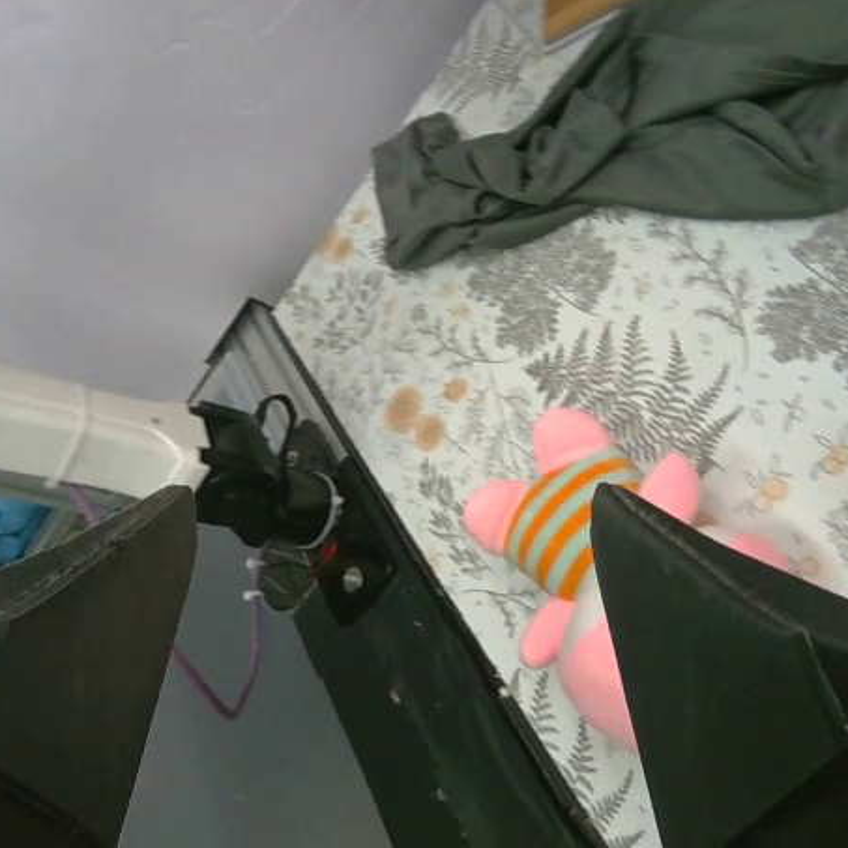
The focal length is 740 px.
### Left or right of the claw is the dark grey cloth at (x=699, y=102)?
Right.

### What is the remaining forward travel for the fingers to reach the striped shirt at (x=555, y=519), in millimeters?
125 mm from the fingertips.

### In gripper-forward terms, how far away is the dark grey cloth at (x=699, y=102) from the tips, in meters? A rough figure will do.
0.36 m forward.

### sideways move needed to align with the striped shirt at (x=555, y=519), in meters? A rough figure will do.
0.08 m right.

